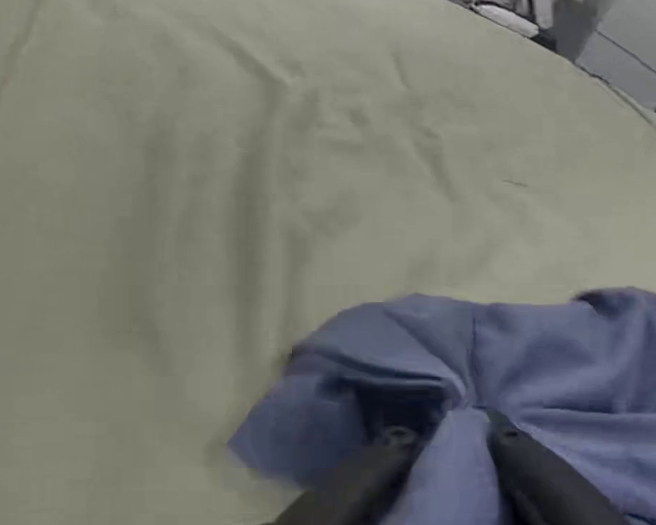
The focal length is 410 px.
For pixel <601, 185> versus pixel <295, 104>, the deeper object is pixel <601, 185>.
The nearer to the camera, of pixel <602, 43> and pixel <155, 301>, is pixel <155, 301>.
The z-distance from the camera to pixel <185, 62> is 25 cm.
Relative to the camera, pixel <632, 31> sits at a depth of 217 cm.
